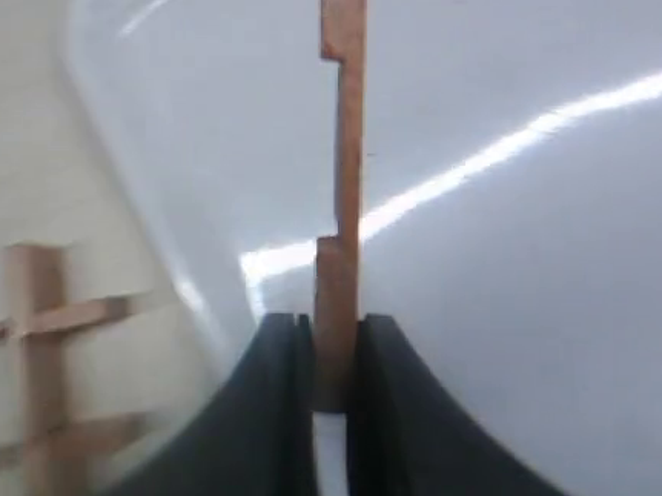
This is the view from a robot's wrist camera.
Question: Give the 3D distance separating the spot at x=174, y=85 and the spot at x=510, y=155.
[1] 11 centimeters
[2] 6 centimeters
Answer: [1] 11 centimeters

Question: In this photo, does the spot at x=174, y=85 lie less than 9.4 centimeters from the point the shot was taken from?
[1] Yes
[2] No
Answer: [2] No

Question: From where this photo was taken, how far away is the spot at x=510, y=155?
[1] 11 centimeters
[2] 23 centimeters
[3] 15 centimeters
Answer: [2] 23 centimeters

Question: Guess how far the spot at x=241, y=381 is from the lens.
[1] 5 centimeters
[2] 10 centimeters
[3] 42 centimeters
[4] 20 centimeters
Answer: [2] 10 centimeters

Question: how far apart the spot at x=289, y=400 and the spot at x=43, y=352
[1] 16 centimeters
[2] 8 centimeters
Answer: [1] 16 centimeters

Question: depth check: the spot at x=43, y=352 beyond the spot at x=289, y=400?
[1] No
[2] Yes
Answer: [2] Yes

